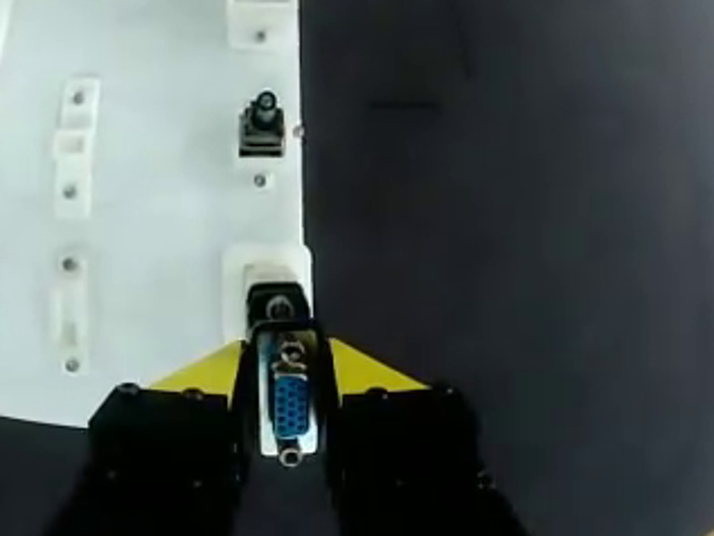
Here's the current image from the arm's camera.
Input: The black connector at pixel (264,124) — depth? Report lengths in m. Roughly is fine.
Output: 0.16 m
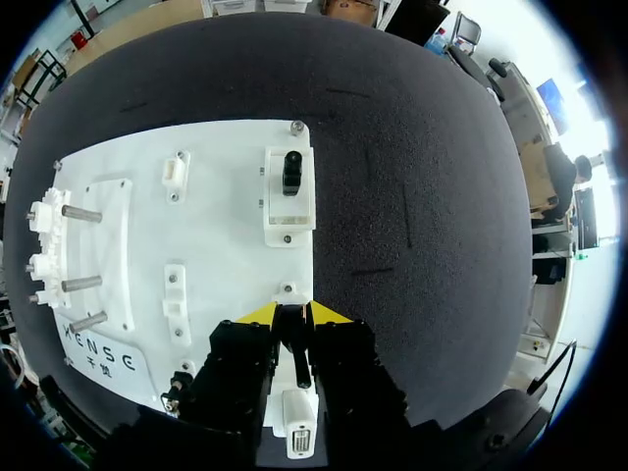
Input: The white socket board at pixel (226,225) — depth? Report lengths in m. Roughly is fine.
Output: 0.13 m
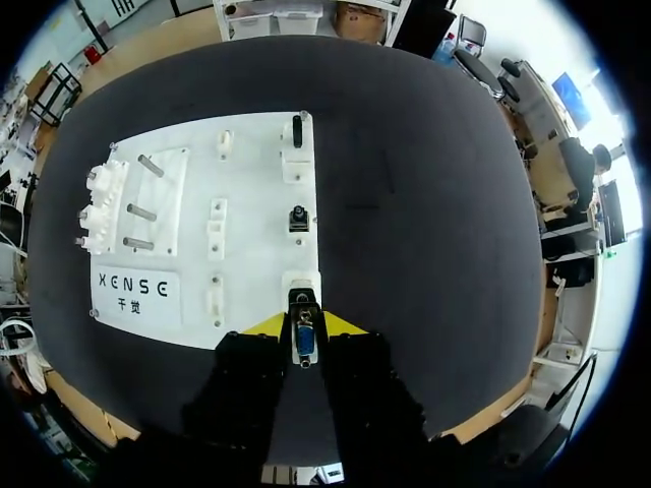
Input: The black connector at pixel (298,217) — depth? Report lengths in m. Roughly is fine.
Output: 0.17 m
